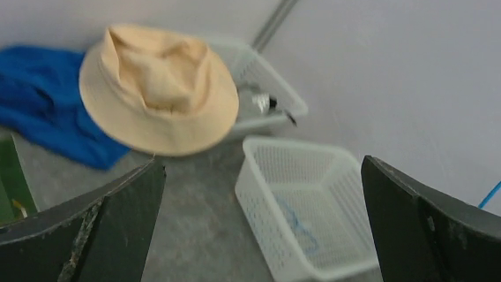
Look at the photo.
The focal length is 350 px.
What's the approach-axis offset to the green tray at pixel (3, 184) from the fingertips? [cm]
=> 12.5cm
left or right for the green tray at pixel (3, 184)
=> Left
